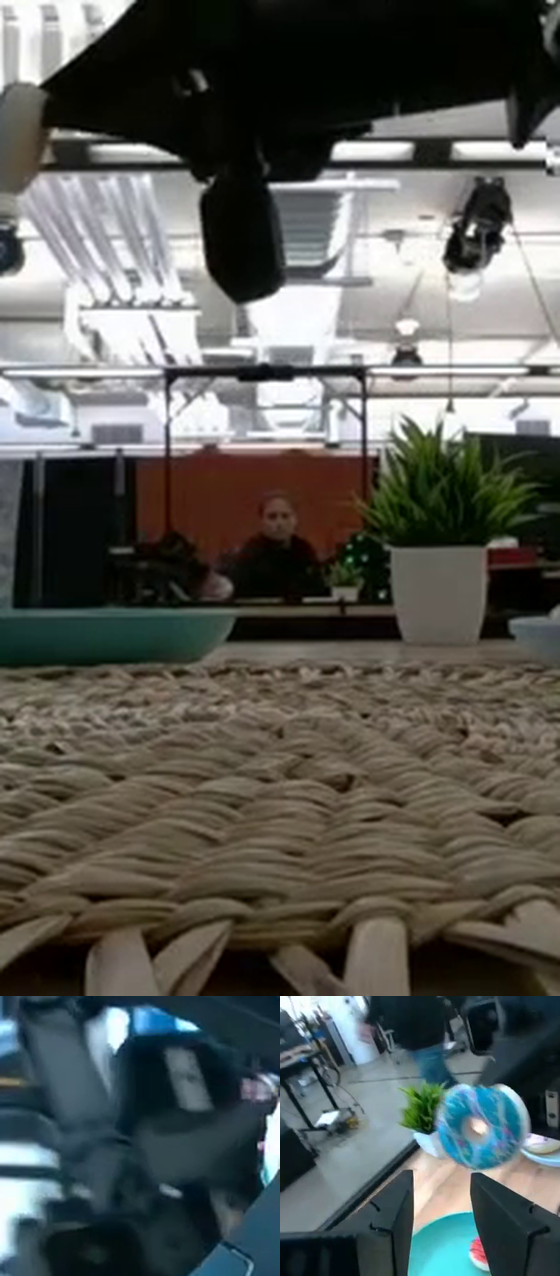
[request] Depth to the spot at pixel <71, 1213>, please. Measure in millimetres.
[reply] approx. 251 mm
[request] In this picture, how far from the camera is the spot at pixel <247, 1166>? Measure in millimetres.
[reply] approx. 250 mm
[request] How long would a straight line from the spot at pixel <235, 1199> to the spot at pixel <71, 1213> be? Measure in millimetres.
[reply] approx. 69 mm
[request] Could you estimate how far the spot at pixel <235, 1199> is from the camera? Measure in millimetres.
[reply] approx. 251 mm
